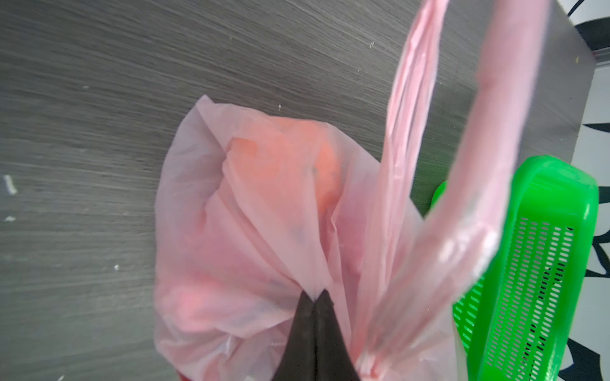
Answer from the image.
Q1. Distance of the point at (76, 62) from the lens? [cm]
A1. 12.0 centimeters

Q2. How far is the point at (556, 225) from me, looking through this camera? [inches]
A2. 12.7 inches

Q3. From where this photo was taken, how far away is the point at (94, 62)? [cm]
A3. 12.3 centimeters

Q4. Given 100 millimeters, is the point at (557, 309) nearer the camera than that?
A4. no

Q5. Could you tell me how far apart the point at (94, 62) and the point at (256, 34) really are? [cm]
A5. 10.0 centimeters

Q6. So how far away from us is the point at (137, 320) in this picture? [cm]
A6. 15.1 centimeters

